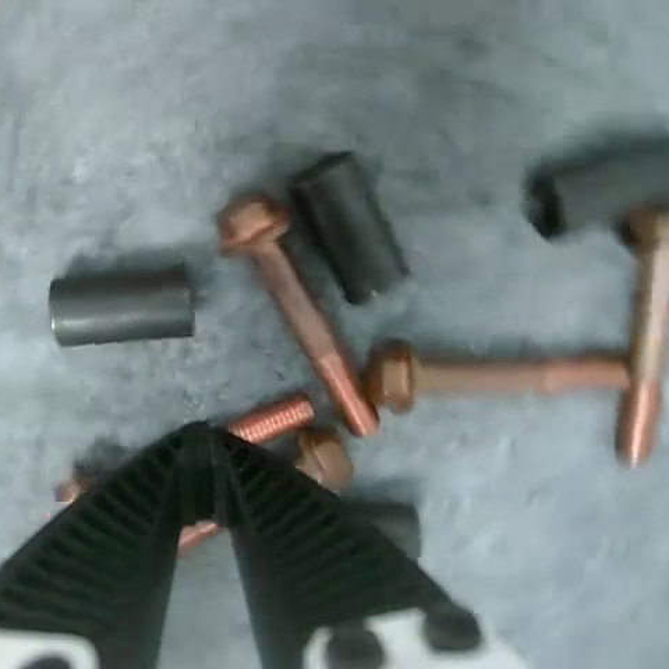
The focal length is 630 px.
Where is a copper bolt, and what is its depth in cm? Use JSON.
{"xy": [397, 375], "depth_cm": 16.4}
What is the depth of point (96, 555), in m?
0.094
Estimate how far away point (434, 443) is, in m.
0.189
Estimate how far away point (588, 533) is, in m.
0.204
